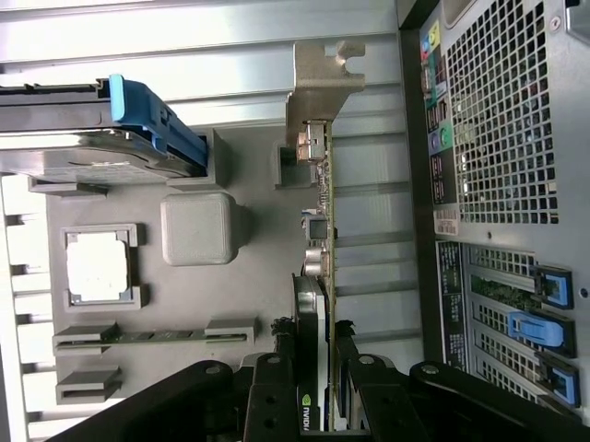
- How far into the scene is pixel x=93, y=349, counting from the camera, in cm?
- 25.6 cm
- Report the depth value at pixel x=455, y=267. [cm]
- 27.5 cm
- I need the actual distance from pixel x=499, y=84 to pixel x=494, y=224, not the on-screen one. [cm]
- 7.3 cm
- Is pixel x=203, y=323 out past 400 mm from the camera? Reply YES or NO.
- NO
